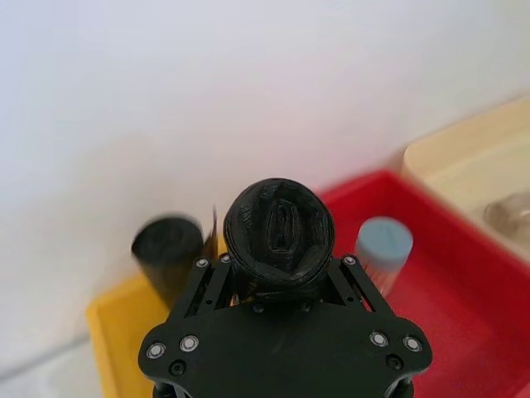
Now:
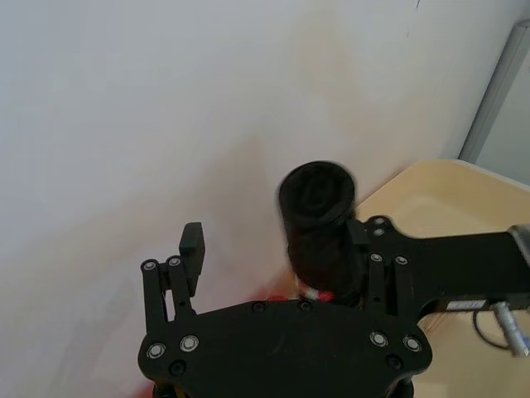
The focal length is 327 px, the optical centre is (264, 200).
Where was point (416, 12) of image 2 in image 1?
out of view
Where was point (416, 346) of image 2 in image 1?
on the gripper
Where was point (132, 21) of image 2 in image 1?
out of view
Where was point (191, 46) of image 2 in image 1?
out of view
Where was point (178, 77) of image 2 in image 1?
out of view
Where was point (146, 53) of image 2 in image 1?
out of view
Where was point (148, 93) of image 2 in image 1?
out of view
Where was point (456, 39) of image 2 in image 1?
out of view
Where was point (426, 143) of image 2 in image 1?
out of view
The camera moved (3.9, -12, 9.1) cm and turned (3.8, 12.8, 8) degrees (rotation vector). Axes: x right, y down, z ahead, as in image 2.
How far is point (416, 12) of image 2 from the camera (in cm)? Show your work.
In image 1: out of view, so can't triangulate
Estimated depth ≈ 32.5 cm
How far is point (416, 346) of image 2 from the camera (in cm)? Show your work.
In image 1: it moves with the camera, so can't triangulate
Estimated depth ≈ 10.2 cm
